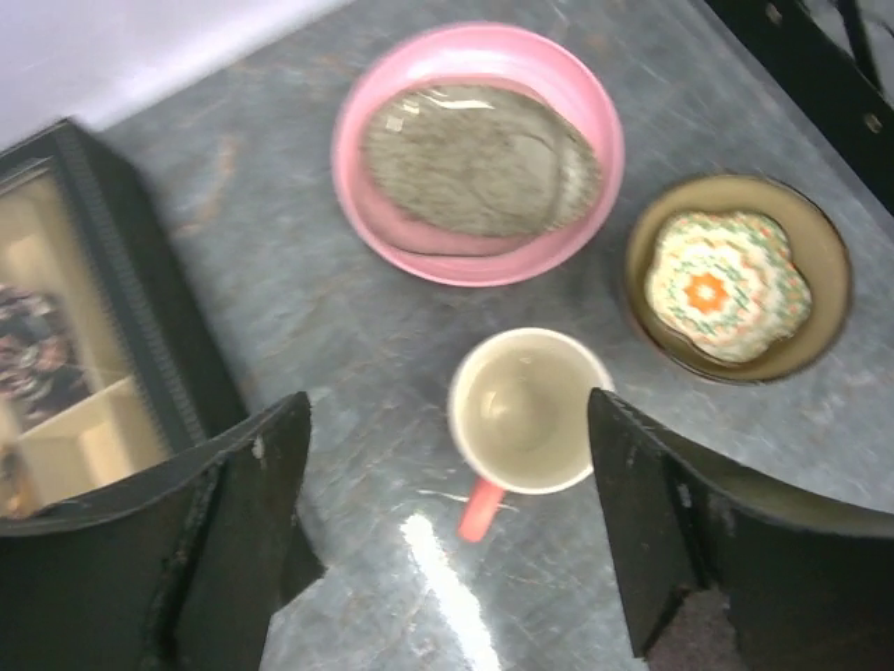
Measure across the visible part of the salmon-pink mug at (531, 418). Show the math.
Actual span ≈ 8.3 cm
Endpoints: (523, 328), (538, 494)
Span in pixels = sqrt((538 - 523)^2 + (494 - 328)^2) = 167 px
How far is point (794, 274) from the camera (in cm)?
33.4
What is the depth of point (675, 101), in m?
0.409
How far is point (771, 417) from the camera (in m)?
0.364
